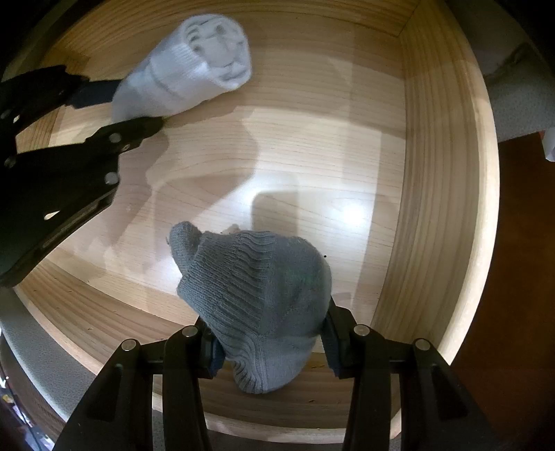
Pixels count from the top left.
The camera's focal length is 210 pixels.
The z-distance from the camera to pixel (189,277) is 2.9 inches.
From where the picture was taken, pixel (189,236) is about 3.1 inches away.
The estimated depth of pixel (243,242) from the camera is 3.2 inches.
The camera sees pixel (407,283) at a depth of 4.4 inches.
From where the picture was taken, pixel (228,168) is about 5.0 inches away.
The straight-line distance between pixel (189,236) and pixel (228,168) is 2.5 inches.
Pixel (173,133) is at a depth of 4.9 inches.
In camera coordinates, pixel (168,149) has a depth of 5.0 inches.
